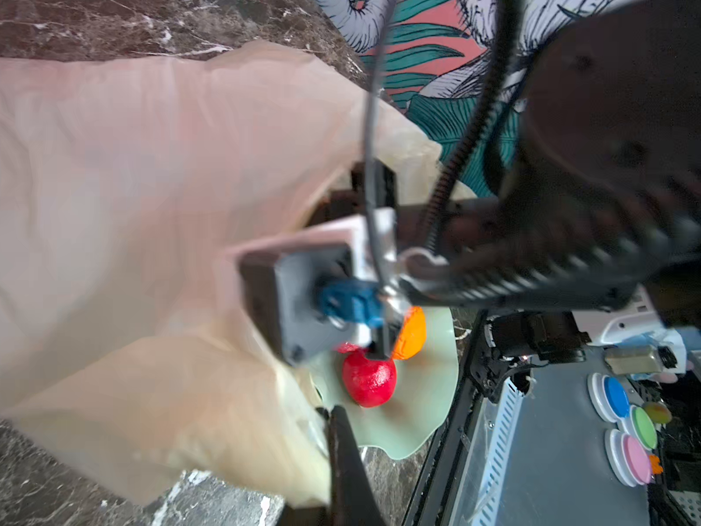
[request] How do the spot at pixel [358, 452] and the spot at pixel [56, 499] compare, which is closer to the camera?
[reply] The spot at pixel [358, 452]
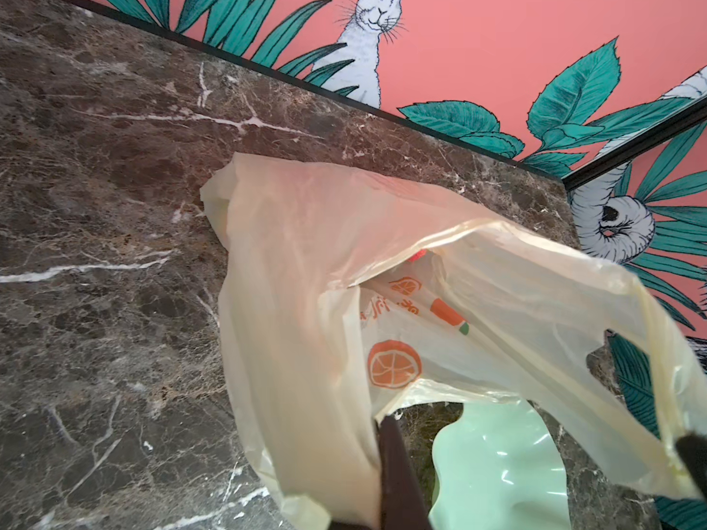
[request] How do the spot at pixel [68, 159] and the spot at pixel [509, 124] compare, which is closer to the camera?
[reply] The spot at pixel [68, 159]
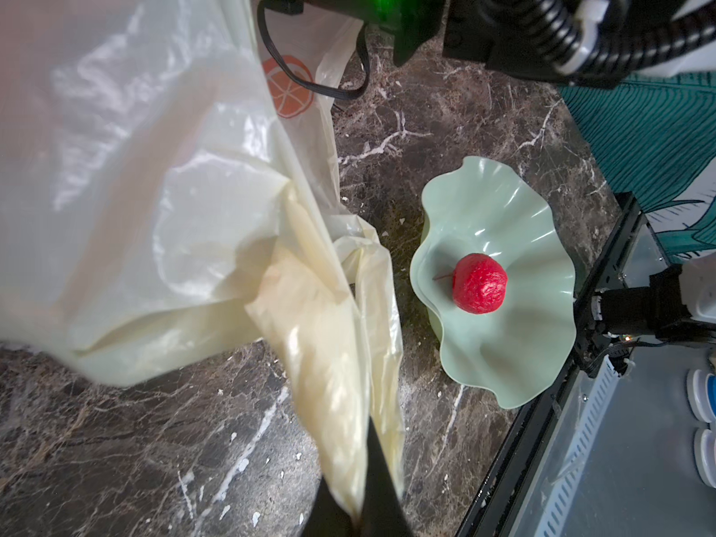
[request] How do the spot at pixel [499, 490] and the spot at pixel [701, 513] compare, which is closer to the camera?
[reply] The spot at pixel [499, 490]
